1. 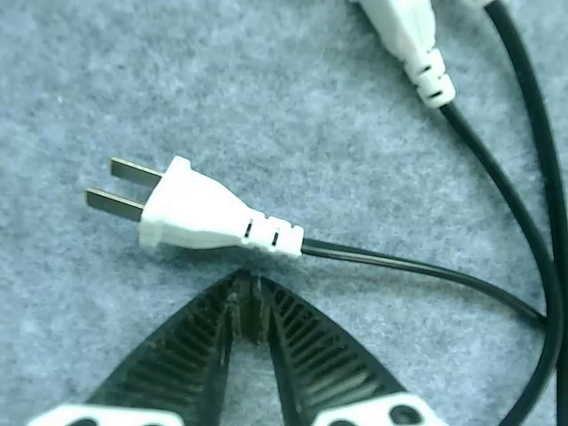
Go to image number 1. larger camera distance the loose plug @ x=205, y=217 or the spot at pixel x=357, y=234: the spot at pixel x=357, y=234
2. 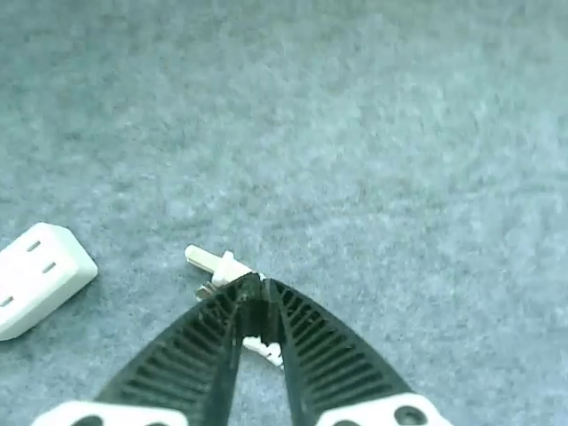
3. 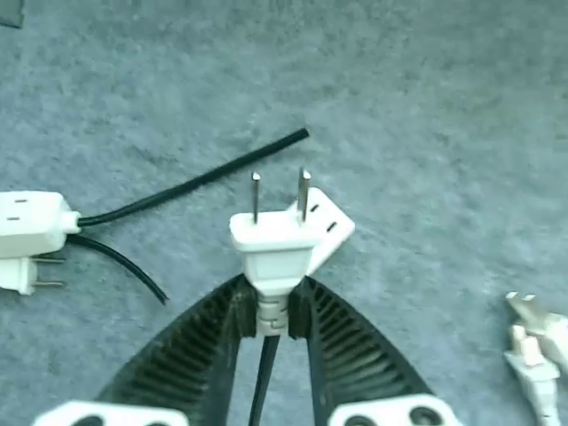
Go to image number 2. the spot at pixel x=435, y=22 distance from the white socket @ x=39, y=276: 235 mm
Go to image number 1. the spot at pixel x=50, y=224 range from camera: 147 mm
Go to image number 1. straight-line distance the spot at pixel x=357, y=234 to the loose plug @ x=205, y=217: 62 mm
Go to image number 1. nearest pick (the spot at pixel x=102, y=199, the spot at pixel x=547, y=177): the spot at pixel x=102, y=199
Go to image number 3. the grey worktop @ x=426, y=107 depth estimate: 221 mm
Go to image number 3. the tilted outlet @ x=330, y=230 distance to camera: 213 mm
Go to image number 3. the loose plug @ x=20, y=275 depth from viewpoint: 209 mm
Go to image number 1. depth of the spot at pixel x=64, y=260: 149 mm
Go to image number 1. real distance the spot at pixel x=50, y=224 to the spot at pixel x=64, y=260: 14 mm
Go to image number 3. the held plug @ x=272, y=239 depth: 106 mm
